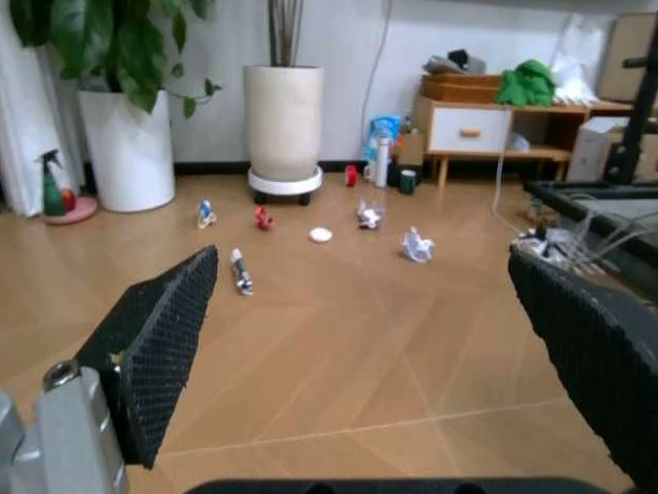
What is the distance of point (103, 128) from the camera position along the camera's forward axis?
145.4 centimetres

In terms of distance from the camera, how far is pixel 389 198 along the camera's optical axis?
1895 millimetres

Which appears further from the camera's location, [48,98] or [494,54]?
[494,54]

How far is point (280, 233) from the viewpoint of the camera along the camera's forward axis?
1483mm

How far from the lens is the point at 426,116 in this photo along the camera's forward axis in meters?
2.000

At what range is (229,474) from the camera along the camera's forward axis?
640 mm

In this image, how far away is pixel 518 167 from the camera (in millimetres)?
2425

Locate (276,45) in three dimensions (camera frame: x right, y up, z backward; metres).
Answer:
(-0.269, 0.773, -1.722)

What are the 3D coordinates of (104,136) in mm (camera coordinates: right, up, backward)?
(-995, 366, -1466)

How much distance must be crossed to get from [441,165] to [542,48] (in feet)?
3.203

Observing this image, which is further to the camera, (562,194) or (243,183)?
(243,183)

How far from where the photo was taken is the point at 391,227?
62.65 inches

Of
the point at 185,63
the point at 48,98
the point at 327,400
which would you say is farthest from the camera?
the point at 185,63

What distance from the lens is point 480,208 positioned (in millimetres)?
1847

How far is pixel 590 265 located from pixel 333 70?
151.6 centimetres

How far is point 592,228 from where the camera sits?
4.482ft

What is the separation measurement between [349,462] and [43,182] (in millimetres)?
1563

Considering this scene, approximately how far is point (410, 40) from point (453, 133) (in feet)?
1.729

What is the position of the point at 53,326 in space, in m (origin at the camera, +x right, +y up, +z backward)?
(-0.792, -0.170, -0.946)

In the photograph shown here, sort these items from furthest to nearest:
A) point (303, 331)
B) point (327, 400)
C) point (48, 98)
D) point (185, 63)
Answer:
point (185, 63)
point (48, 98)
point (303, 331)
point (327, 400)

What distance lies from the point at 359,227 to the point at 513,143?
3.961 ft

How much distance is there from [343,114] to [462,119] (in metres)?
0.713
